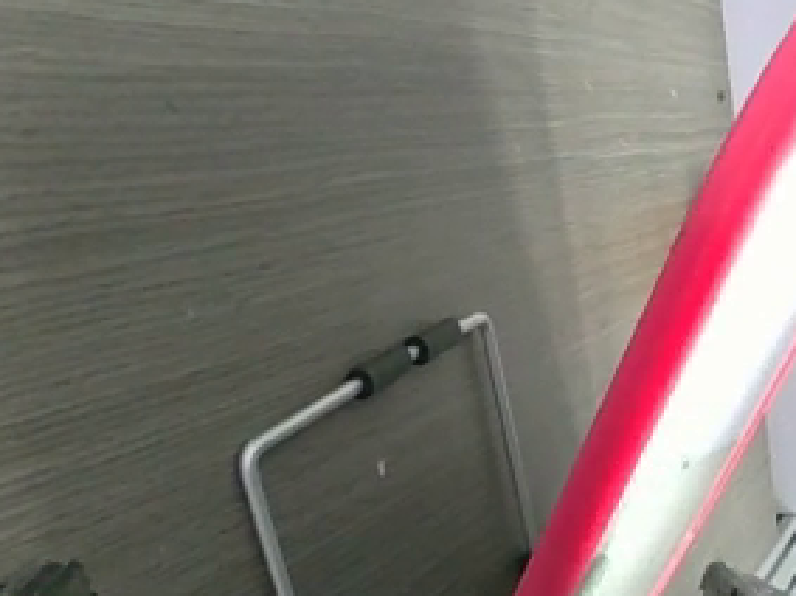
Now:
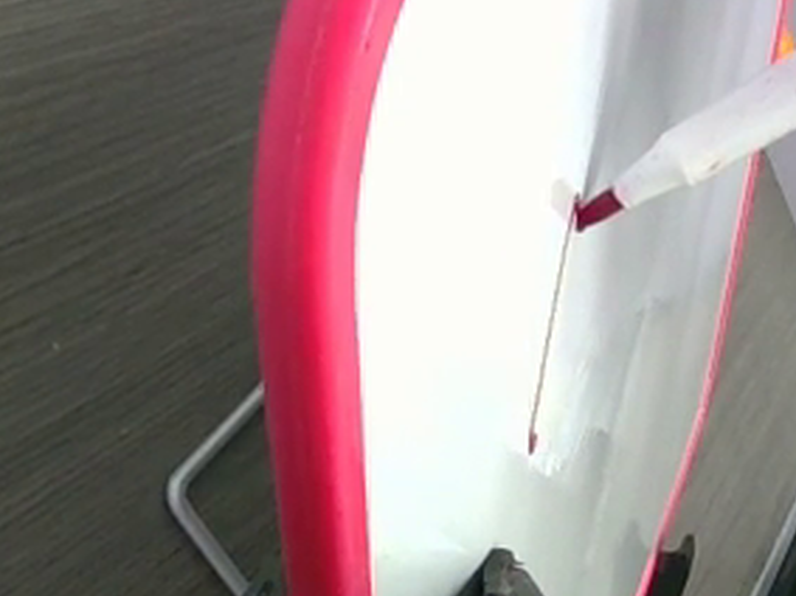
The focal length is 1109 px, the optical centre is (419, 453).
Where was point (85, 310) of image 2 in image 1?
[221, 288]
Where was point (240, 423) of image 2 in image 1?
[311, 427]
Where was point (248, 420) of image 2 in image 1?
[318, 427]
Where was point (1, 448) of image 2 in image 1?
[129, 388]
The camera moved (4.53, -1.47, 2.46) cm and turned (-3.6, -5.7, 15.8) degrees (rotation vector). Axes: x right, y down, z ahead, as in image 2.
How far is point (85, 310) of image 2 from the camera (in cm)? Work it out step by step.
Match in image 1: (221, 288)
Lens distortion: small
Without the rotation = (221, 288) rotated by (3.6, 5.7, -15.8) degrees = (284, 265)
Parallax in x = 284 - 85 = 199 px
Pixels from centre = 284 - 419 = -135 px
Depth = (focal length * move right - pixels from centre * move ahead) / parallax = (1109 * 4.53 - (-135) * 2.46) / 199 = (5023.77 - (-332.1)) / 199 = 5355.87 / 199 = 26.9 cm
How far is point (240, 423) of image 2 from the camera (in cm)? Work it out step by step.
Match in image 1: (311, 427)
Lens distortion: small
Without the rotation = (311, 427) rotated by (3.6, 5.7, -15.8) degrees = (408, 373)
Parallax in x = 408 - 240 = 168 px
Pixels from centre = 408 - 419 = -11 px
Depth = (focal length * move right - pixels from centre * move ahead) / parallax = (1109 * 4.53 - (-11) * 2.46) / 168 = (5023.77 - (-27.06)) / 168 = 5050.83 / 168 = 30.1 cm
